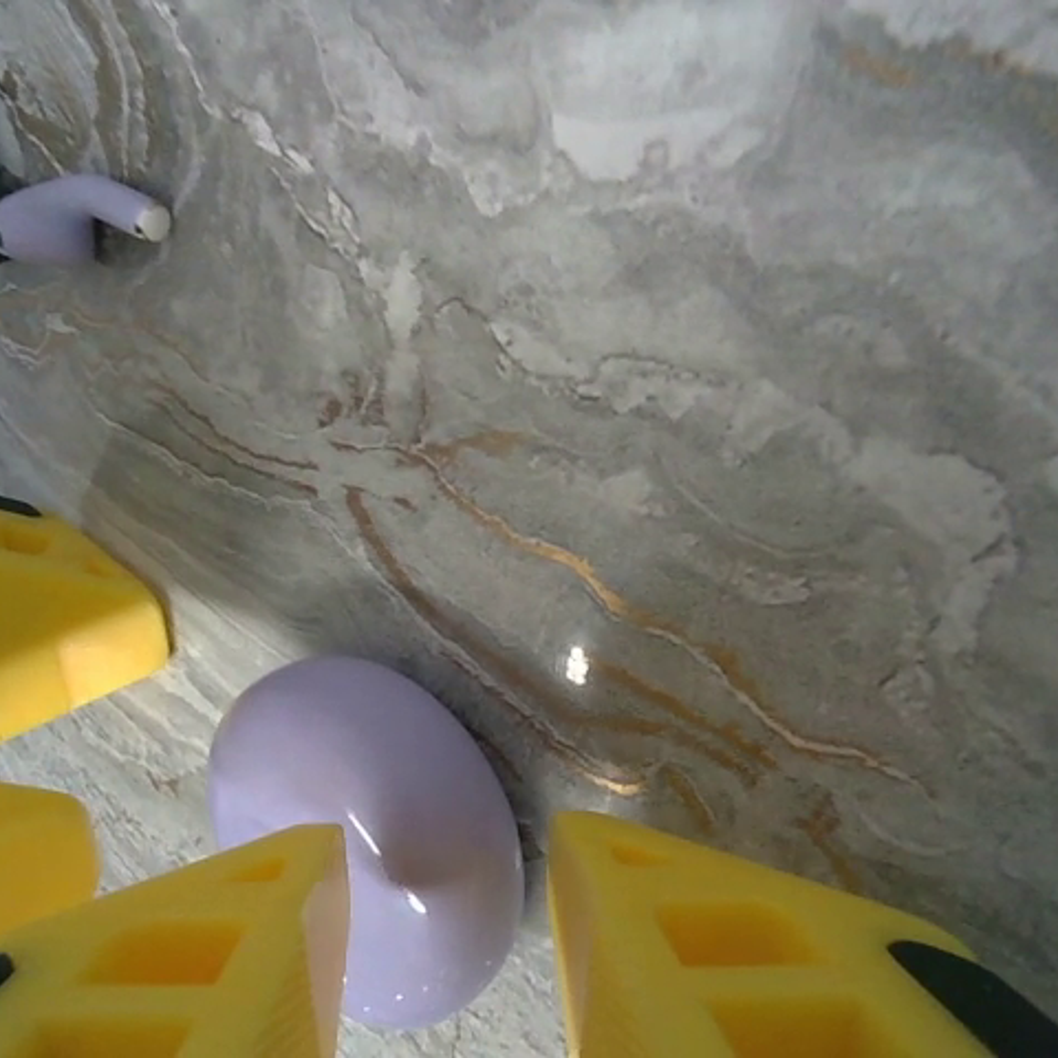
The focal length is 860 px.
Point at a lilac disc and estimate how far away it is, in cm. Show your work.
Position in the image: (333, 739)
Edges: (260, 679), (488, 982)
Apparent size = sqrt((488 - 260)^2 + (982 - 679)^2) = 379 px
Real size: about 4.7 cm
Depth = focal length * real size / apparent size = 860 * 4.7 / 379 = 10.7 cm
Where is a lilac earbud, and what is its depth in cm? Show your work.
Position in the image: (45, 221)
Edges: (63, 176), (85, 261)
Apparent size = sqrt((85 - 63)^2 + (261 - 176)^2) = 88 px
Real size: about 1.3 cm
Depth = focal length * real size / apparent size = 860 * 1.3 / 88 = 12.7 cm
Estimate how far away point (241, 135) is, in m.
0.11
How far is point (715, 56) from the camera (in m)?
0.07
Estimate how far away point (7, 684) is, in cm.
14.5
